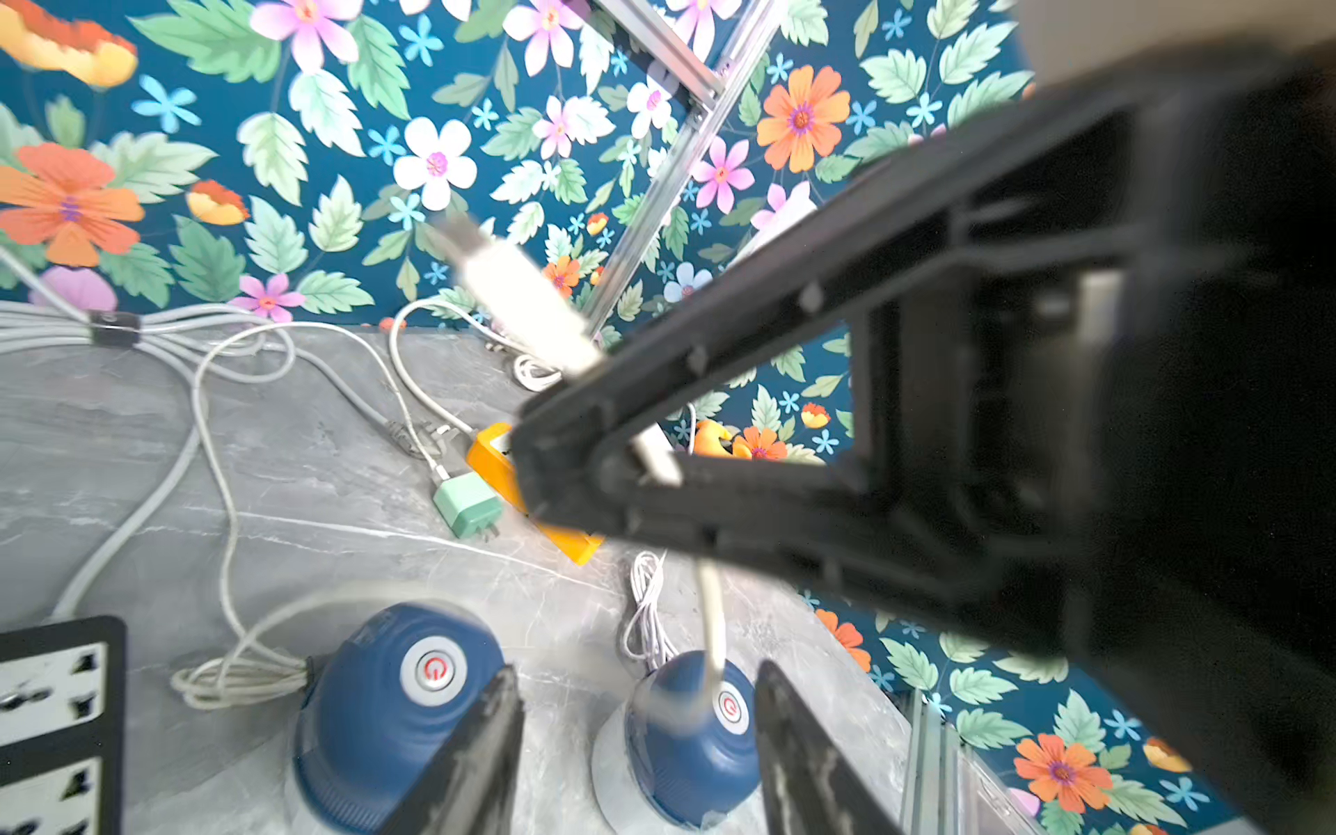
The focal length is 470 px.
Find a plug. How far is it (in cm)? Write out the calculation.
Location: (466, 499)
Edge pixels: (448, 477), (486, 528)
Size in the image = sqrt((486 - 448)**2 + (528 - 477)**2) = 64 px
Real size ~ 5.4 cm
Distance = focal length * real size / size in the image = 470 * 5.4 / 64 = 39.7 cm
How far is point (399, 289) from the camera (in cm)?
53.7
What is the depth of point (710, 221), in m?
0.726
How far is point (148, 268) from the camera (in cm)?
37.3
